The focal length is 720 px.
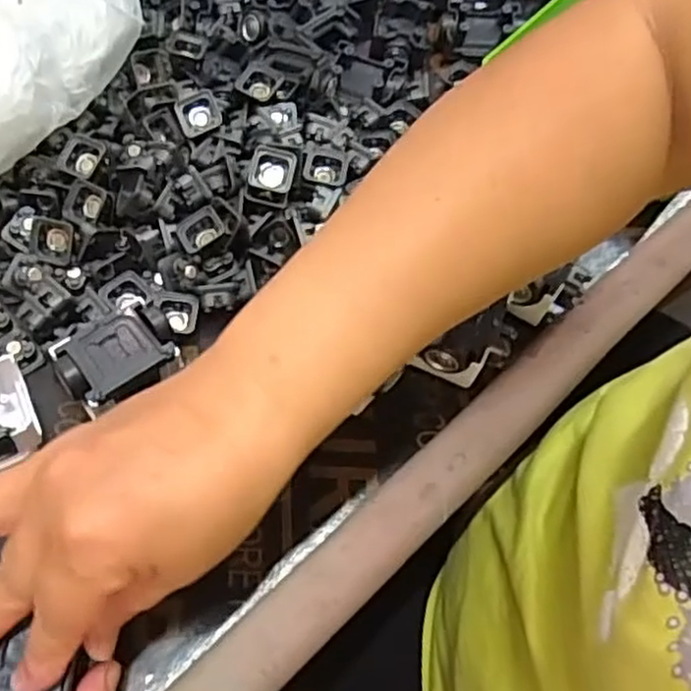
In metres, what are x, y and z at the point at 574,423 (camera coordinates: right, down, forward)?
(0.128, 0.045, 0.458)

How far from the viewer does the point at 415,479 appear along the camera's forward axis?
1.259 ft

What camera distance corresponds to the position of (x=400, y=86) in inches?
19.91

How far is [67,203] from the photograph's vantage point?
426 millimetres

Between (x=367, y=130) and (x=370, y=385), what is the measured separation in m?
0.259

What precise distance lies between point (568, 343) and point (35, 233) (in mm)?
319

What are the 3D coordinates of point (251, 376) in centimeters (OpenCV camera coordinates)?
(-3.8, 1.2, 27.2)

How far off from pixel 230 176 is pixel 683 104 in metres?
0.248

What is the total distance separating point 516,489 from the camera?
0.444 metres

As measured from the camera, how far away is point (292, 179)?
44.7 centimetres

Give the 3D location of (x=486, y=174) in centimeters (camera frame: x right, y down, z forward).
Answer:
(5.0, -6.6, 28.7)

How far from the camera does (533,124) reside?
0.289 metres

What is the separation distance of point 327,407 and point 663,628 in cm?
12.6

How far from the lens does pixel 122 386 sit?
0.352 metres

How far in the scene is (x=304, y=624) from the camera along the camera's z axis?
1.111 feet

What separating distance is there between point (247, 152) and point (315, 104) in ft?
0.204

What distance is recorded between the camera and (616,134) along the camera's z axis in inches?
11.51
